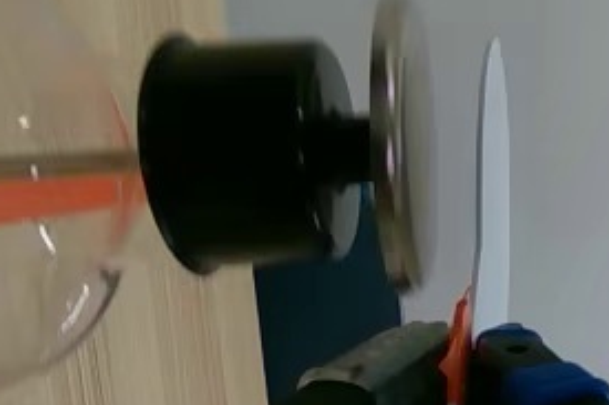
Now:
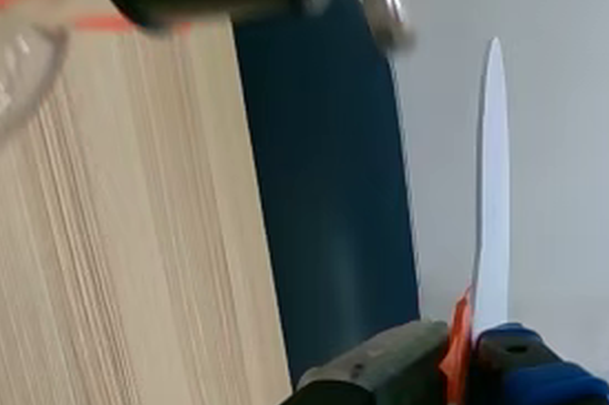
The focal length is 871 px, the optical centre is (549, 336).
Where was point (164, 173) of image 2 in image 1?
[177, 348]
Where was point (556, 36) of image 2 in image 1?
[549, 205]
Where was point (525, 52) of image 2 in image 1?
[520, 219]
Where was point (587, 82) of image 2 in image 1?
[579, 247]
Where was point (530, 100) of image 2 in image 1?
[524, 264]
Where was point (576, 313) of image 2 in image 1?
out of view
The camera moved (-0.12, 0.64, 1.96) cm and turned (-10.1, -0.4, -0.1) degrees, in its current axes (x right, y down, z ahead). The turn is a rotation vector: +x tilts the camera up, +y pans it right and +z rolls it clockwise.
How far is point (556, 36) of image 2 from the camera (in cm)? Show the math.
In image 1: (549, 205)
Lens distortion: small
With the camera's turn undone = (549, 205) rotated by (10.1, 0.4, 0.1) degrees = (556, 42)
Shift in y = 42 − 36 = 6 px, too small to triangulate
Estimated depth ≈ 156.5 cm
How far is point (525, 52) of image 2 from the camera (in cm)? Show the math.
In image 1: (520, 219)
Lens distortion: small
With the camera's turn undone = (520, 219) rotated by (10.1, 0.4, 0.1) degrees = (525, 57)
Shift in y = 57 − 52 = 5 px, too small to triangulate
Estimated depth ≈ 160.8 cm
